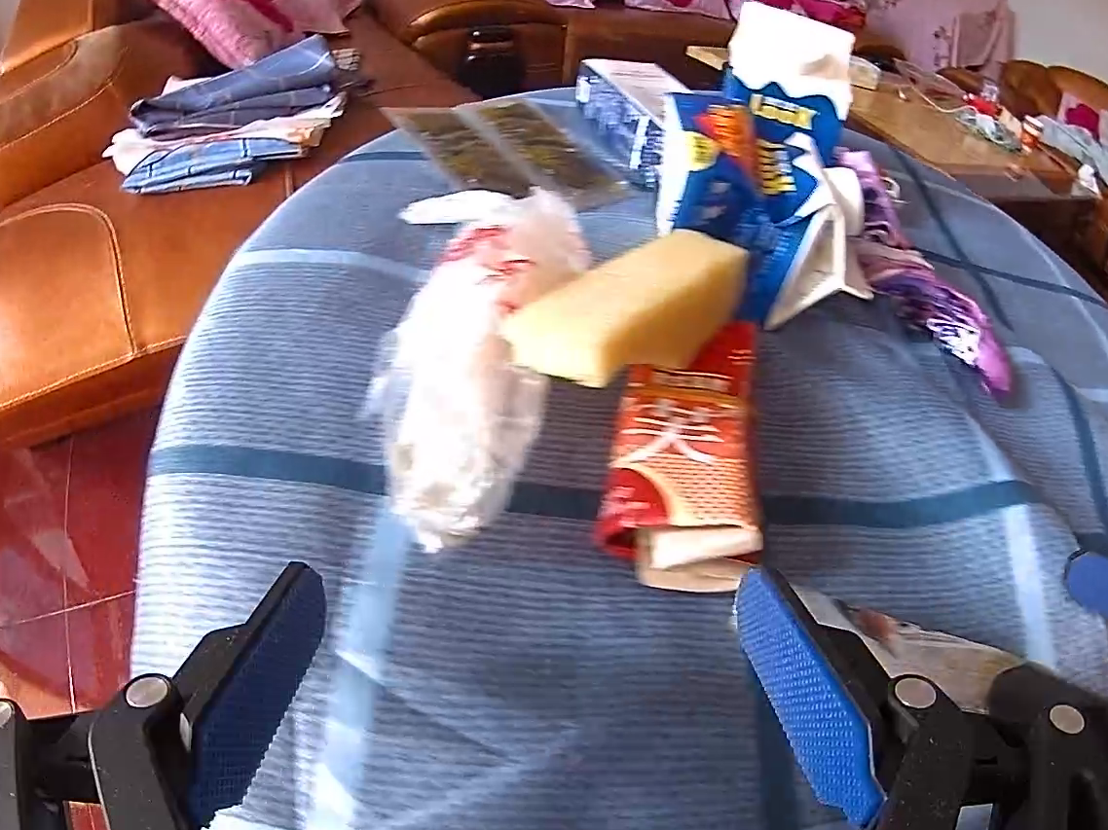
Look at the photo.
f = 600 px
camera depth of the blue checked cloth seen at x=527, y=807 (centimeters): 10.9
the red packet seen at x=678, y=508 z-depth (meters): 0.153
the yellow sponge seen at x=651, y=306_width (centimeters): 3.6
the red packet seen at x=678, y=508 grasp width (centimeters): 4.0
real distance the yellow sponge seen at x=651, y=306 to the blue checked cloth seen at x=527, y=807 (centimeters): 13.4
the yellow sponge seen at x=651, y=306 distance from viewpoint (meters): 0.168
